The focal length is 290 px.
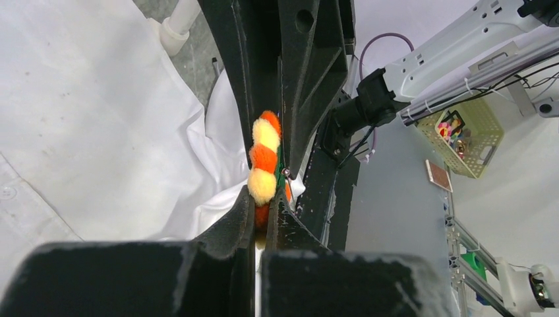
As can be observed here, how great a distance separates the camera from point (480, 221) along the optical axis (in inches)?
62.29

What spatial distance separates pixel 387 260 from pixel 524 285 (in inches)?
43.23

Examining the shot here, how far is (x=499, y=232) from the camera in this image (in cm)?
158.3

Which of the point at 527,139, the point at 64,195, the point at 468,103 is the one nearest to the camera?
the point at 64,195

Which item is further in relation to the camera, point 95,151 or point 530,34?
point 530,34

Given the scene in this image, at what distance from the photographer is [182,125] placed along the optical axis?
0.365 m

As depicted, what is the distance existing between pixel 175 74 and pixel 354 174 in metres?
0.383

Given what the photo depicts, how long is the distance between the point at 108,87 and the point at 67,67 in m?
0.041

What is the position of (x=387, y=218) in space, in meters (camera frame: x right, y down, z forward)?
(0.234, 0.124, 0.607)

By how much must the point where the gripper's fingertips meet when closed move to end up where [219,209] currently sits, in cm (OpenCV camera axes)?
(-6.0, 3.8, 17.0)

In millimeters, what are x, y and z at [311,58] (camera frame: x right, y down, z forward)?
(18, -57, 158)

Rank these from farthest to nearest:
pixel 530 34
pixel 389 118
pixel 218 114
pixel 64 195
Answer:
pixel 530 34 > pixel 389 118 > pixel 218 114 > pixel 64 195

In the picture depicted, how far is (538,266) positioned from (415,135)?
1.723 feet

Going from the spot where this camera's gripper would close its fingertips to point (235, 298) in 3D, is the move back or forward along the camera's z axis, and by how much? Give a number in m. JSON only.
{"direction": "back", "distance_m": 0.092}

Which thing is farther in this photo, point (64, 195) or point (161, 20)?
point (161, 20)

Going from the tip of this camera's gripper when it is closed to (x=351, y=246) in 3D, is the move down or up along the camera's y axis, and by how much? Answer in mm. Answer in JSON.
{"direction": "down", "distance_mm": 133}

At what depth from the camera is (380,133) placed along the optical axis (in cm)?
72.3

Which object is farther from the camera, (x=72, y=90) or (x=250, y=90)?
(x=72, y=90)

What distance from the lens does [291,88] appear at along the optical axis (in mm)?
139

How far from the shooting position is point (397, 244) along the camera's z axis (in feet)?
1.948

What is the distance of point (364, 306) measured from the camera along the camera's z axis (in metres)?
0.030

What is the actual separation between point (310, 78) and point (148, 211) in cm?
23.8

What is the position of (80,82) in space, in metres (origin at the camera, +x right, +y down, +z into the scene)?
(-0.214, -0.084, 0.304)

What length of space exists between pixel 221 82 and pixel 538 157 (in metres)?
1.353

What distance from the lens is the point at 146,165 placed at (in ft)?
1.048

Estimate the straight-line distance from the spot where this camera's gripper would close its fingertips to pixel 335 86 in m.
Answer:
0.081

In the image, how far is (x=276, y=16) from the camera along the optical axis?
0.513 ft
